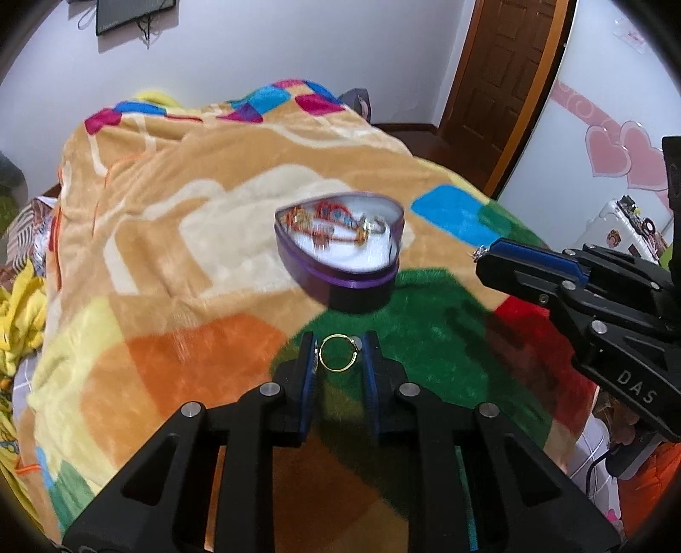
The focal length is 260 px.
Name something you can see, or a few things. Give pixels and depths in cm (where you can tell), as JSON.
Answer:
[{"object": "patchwork blanket", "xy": [162, 238], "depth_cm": 19.0}, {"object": "thin gold ring", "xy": [337, 353]}, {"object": "purple heart-shaped tin", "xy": [341, 277], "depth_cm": 15.4}]

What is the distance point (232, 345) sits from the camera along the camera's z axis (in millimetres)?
148

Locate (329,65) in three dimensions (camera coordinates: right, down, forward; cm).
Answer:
(-6.5, -121.7, 117.2)

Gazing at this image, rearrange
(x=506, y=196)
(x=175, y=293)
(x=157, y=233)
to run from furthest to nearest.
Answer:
(x=506, y=196) → (x=157, y=233) → (x=175, y=293)

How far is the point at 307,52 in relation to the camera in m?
1.048

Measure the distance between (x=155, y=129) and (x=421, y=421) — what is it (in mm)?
594

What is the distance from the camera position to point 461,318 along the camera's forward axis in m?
0.173

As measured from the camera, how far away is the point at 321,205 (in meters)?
0.216

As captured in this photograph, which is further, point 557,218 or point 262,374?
point 557,218

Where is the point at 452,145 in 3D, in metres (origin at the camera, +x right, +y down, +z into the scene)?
(0.925, -1.065, 1.837)

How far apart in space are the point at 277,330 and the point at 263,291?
3.1cm

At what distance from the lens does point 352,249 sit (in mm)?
169

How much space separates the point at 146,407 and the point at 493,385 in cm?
20.3

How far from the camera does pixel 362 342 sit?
115 mm

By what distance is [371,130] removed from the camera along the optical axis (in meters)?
0.571

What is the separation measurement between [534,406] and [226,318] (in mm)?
225

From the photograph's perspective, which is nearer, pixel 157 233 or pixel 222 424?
pixel 222 424

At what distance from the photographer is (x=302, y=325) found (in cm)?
16.5
